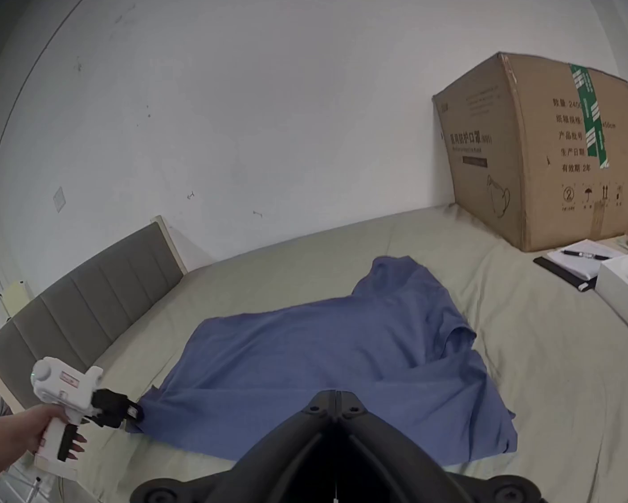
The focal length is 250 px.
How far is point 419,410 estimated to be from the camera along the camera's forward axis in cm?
24.1

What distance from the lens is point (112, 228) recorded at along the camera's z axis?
144.0cm

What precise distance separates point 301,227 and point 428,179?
0.638 m

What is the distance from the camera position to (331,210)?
117.9cm

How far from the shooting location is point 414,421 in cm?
22.9

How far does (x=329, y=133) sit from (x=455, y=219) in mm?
635

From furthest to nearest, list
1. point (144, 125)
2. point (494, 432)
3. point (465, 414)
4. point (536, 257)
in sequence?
1. point (144, 125)
2. point (536, 257)
3. point (465, 414)
4. point (494, 432)

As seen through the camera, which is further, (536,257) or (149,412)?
(536,257)

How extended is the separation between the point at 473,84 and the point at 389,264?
0.589 metres

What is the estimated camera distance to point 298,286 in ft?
2.315

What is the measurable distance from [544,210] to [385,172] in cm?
71.3

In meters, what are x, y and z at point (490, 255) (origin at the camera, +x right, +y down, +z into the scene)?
(0.435, -0.003, 0.528)

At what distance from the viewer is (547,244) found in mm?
469

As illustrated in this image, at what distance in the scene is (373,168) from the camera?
3.525ft

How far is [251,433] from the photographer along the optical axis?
294mm

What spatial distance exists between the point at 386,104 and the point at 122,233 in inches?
68.65

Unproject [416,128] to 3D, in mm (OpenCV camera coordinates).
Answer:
(430, -550, 971)

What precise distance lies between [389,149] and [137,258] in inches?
51.04

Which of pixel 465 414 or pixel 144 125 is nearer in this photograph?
pixel 465 414

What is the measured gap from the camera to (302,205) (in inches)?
46.91

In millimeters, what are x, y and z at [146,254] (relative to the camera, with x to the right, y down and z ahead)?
(-882, -13, 1161)

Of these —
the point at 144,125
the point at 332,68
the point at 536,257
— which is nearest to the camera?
the point at 536,257

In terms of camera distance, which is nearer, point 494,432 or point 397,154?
point 494,432
